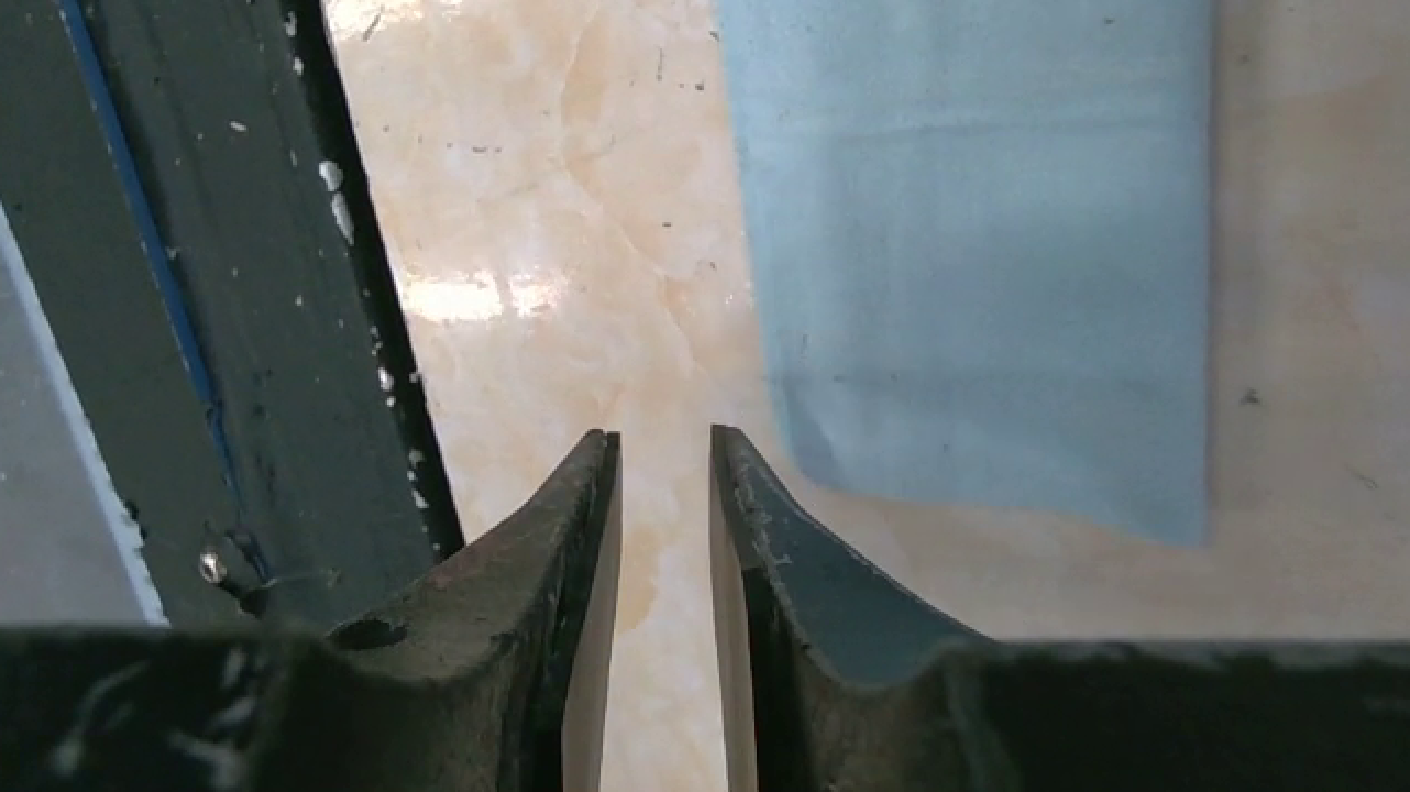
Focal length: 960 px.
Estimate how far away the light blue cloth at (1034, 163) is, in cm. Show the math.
Physical size ≈ 6.8 cm
Edge pixels: (742, 163), (1208, 163)
Size in the image = 1208 - 742 = 466 px
Distance = focal length · physical size / size in the image = 960 · 6.8 / 466 = 14.0 cm
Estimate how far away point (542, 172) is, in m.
0.175
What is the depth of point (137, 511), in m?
0.267
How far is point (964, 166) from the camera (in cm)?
14.1
